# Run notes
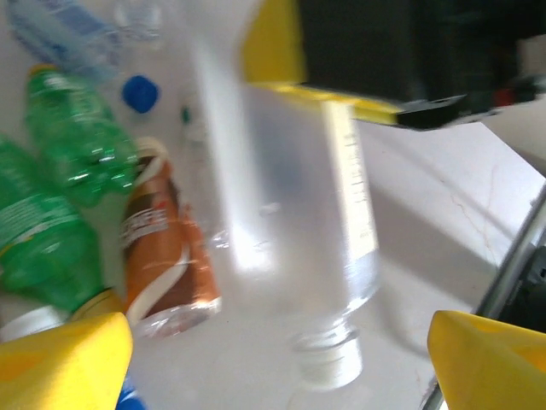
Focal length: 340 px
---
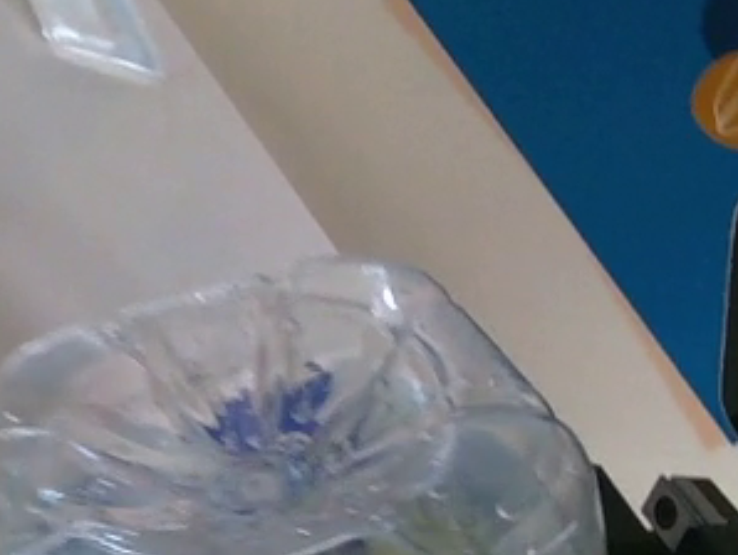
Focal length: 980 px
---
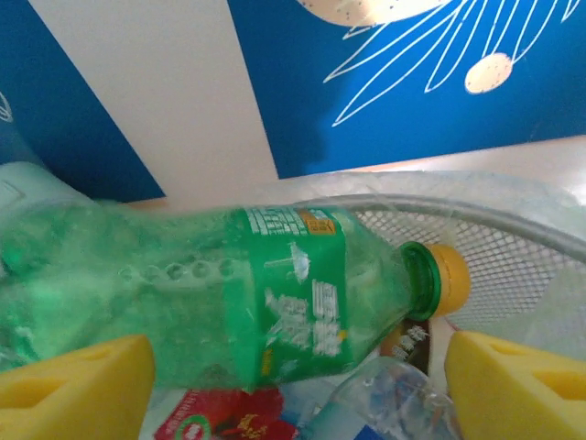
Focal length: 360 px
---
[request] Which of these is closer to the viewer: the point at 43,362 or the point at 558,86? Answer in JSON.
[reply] {"estimate": "point at 43,362"}
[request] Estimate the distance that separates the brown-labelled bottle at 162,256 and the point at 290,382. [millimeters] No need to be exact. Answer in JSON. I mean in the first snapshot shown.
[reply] {"estimate_mm": 139}
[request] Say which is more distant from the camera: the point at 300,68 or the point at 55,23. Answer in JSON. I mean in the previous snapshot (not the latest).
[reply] {"estimate": "point at 300,68"}
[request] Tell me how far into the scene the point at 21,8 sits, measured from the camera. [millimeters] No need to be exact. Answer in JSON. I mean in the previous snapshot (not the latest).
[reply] {"estimate_mm": 601}
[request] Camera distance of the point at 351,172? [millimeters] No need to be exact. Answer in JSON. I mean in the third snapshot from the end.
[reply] {"estimate_mm": 129}
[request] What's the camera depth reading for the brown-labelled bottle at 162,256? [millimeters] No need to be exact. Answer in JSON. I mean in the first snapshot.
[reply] {"estimate_mm": 214}
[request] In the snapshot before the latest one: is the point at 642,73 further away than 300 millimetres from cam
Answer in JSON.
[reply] {"estimate": true}
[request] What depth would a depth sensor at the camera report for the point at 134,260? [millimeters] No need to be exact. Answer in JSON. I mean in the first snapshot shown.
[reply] {"estimate_mm": 216}
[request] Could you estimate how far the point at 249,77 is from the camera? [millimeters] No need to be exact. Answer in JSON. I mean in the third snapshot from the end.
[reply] {"estimate_mm": 129}
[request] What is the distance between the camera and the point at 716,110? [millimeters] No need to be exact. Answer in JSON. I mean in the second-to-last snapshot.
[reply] {"estimate_mm": 676}
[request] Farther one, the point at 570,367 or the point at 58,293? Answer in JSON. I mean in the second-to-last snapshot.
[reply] {"estimate": "point at 570,367"}
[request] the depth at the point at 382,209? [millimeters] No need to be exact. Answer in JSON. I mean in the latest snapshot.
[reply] {"estimate_mm": 153}
